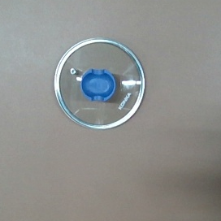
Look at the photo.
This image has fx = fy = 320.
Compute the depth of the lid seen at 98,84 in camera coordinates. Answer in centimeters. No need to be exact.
It's roughly 55 cm from the lens.

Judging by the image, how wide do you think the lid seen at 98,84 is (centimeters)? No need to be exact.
About 17 cm across.

